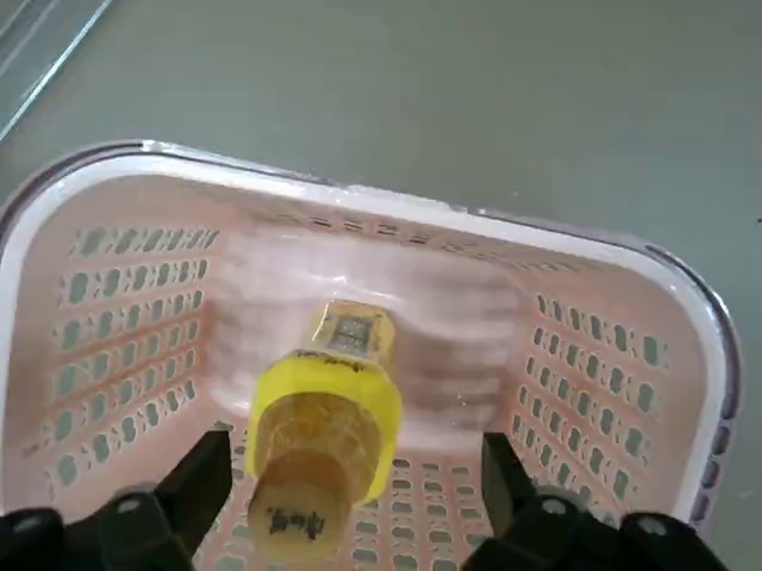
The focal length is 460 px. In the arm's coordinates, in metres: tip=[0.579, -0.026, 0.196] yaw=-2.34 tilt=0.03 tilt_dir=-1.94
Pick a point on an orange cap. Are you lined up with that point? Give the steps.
Orange cap: pixel (312, 458)
Going straight down, the gripper lands at: (358, 437)
Gap right in the image ≈ -0.013 m
Gap up in the image ≈ 0.000 m
Image right, in the arm's axes = (cos(yaw), sin(yaw)) = (cos(-2.34), sin(-2.34)) = (-0.696, -0.718)
Image up, in the arm's axes = (-sin(yaw), cos(yaw)) = (0.718, -0.696)
Move = gap right · image right + gap up · image up = -0.013 · (-0.696, -0.718) + 0.000 · (0.718, -0.696) = (0.009, 0.009) m
New position = tip + move = (0.579, -0.026) + (0.009, 0.009) = (0.588, -0.017) m
Length of the move = √(0.009² + 0.009²) = 0.013 m
Lined up (within 0.02 m)? 0.013 < 0.02, so yes
